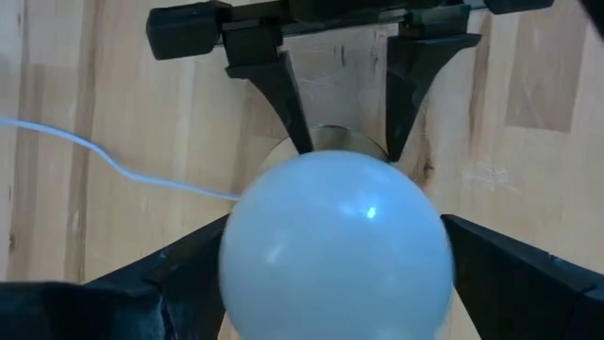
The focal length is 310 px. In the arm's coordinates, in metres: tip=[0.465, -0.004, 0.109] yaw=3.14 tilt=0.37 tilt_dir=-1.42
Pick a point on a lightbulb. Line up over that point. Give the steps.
Lightbulb: at (334, 246)
Going straight down, the gripper lands at: (333, 226)
Offset right in the image ≈ -0.001 m
Offset up in the image ≈ 0.001 m
Image right, in the arm's axes = (cos(yaw), sin(yaw)) = (cos(3.14), sin(3.14)) = (-1.000, 0.002)
Image up, in the arm's axes = (-sin(yaw), cos(yaw)) = (-0.002, -1.000)
Move = offset right × image right + offset up × image up = -0.001 × (-1.000, 0.002) + 0.001 × (-0.002, -1.000) = (0.001, -0.001) m
Target = tip + move = (0.465, -0.004) + (0.001, -0.001) = (0.466, -0.005) m
Distance to move = √(0.001² + (-0.001)²) = 0.001 m
Lined up to begin with (within 0.02 m)? 0.001 < 0.02, so yes
